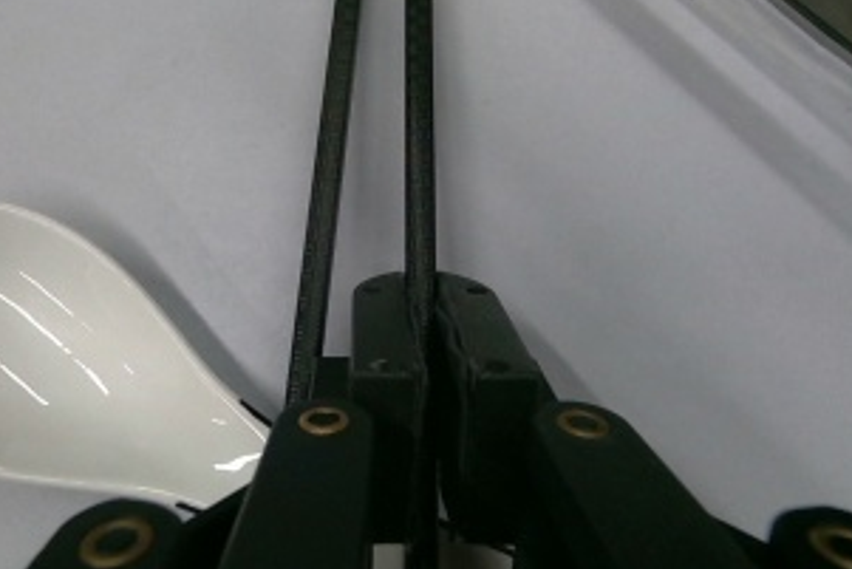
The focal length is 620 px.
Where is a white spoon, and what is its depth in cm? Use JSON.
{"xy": [4, 355], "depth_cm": 10.5}
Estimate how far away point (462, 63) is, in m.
0.131
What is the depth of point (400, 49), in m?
0.132
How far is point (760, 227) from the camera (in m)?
0.116
